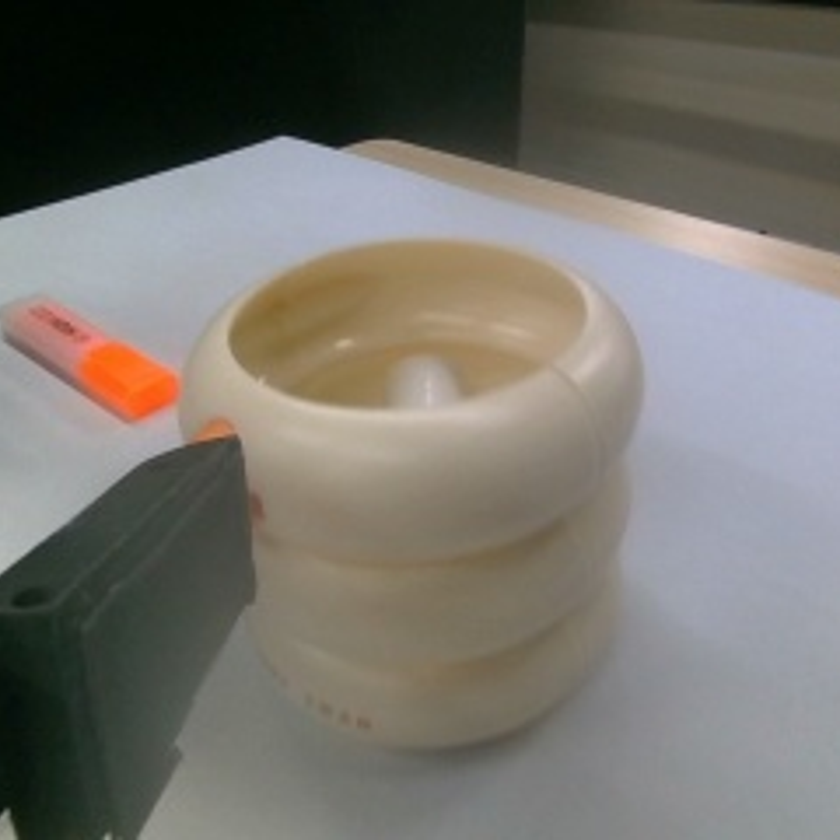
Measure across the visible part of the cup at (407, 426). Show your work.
Physical span ≈ 12.3 cm
Opposite edges: (370, 735), (430, 238)
Apparent span = √((430 − 370)² + (735 − 238)²) = 501 px
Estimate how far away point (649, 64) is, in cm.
140.0
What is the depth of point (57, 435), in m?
0.296
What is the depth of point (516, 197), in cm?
55.1
